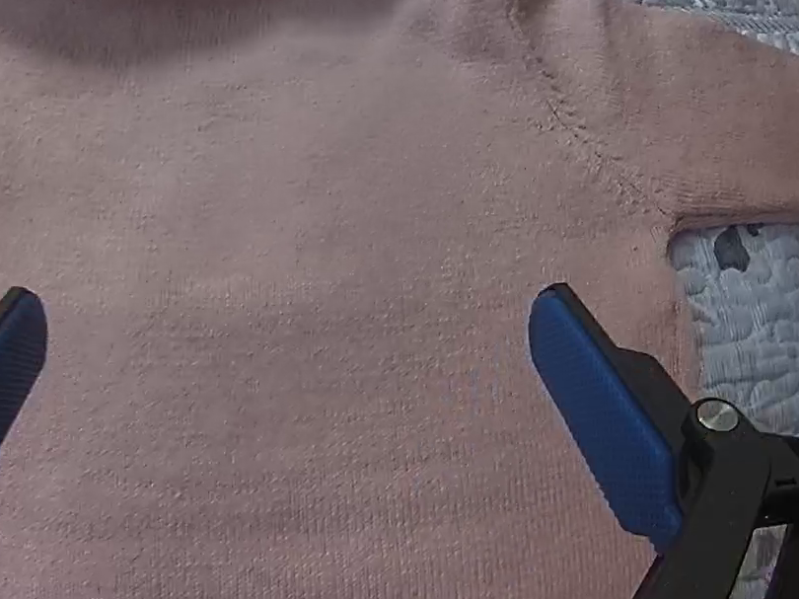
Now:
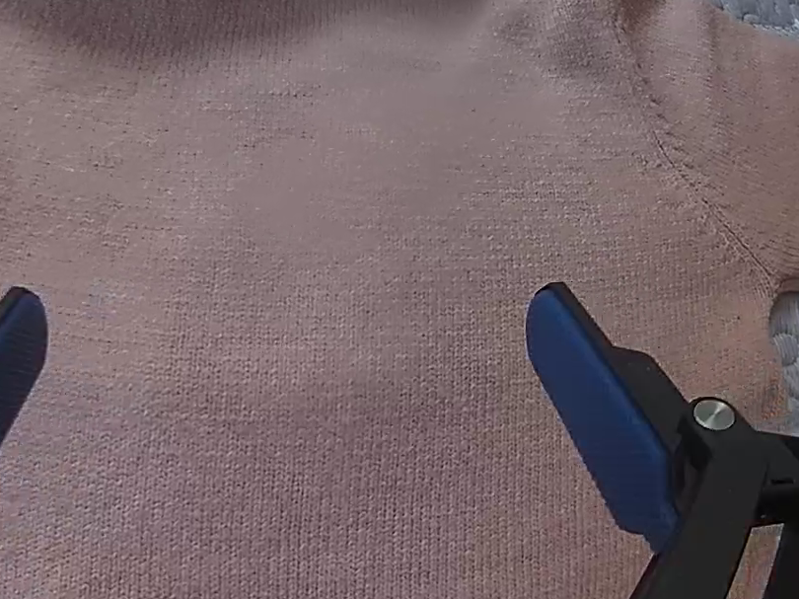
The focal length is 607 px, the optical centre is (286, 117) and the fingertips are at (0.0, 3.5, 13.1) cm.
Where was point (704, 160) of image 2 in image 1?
[597, 121]
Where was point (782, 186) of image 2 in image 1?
[677, 138]
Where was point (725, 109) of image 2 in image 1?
[617, 77]
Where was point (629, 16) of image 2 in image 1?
[524, 6]
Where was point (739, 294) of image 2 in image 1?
[635, 230]
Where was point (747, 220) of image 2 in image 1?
[640, 168]
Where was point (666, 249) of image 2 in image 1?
[561, 195]
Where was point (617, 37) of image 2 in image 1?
[510, 25]
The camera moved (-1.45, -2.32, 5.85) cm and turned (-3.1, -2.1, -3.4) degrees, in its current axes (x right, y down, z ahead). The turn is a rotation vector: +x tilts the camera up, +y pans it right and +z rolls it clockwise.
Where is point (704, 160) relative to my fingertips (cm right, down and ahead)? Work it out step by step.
Same point in image 1: (597, 121)
Lens distortion: too large to triangulate
Depth by eye ≈ 23.2 cm
Right of the camera ≈ 19.4 cm
Down from the camera ≈ 2.0 cm
Offset = (right, down, depth) - fingertips = (19.4, 2.0, 23.2) - (0.0, 3.5, 13.1) = (19.4, -1.5, 10.1) cm
Would closing now pinch that exact spot? no
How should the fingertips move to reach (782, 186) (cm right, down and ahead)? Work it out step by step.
Same point in image 1: (677, 138)
Lens distortion: too large to triangulate
Depth by eye ≈ 22.4 cm
Right of the camera ≈ 24.5 cm
Down from the camera ≈ 3.4 cm
Offset = (right, down, depth) - fingertips = (24.5, 3.4, 22.4) - (0.0, 3.5, 13.1) = (24.5, -0.1, 9.3) cm
Would closing now pinch that exact spot? no
